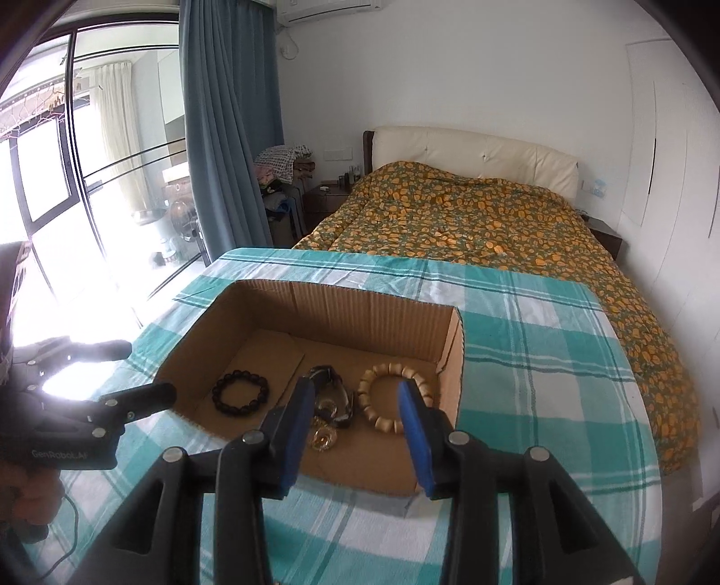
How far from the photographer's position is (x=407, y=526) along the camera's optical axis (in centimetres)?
18.9

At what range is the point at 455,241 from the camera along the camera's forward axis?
1231 mm

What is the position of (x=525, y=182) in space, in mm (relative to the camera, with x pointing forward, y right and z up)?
(1571, 1234, 938)

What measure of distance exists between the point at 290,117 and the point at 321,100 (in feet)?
1.126

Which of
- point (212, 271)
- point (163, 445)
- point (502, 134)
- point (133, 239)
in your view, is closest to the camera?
point (163, 445)

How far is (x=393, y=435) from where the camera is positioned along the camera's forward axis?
26.0 centimetres

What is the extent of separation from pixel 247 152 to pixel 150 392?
6.100 feet

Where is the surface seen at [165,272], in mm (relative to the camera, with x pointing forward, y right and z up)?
(2336, -1943, 408)

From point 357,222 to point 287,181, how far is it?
3.002 ft

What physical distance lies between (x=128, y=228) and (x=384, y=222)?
2499 mm

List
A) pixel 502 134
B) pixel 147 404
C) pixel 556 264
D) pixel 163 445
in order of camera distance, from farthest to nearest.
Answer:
pixel 502 134 → pixel 556 264 → pixel 163 445 → pixel 147 404

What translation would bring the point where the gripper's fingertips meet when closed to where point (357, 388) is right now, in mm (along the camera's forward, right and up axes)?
(183, 2, -52)

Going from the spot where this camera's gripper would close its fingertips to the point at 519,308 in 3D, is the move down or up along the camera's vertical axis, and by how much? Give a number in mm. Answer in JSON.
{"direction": "up", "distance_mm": 43}

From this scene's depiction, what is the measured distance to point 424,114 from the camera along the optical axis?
167.0 centimetres

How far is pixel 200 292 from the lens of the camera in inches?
20.21

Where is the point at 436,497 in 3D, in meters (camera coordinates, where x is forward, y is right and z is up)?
(0.063, 0.023, -0.053)

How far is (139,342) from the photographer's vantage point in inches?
15.71

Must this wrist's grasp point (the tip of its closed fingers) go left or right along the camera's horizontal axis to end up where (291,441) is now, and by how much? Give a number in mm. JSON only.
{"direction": "left", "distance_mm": 21}

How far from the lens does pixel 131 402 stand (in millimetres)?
109

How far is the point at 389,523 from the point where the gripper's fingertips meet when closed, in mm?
169

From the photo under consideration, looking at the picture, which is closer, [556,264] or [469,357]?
[469,357]

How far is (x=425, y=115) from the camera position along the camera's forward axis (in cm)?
167.2

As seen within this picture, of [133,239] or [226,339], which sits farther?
[133,239]

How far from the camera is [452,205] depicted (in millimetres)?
1568

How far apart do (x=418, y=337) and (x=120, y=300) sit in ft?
5.719

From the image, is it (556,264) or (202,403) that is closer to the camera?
(202,403)

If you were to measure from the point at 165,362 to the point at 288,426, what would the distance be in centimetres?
25.6
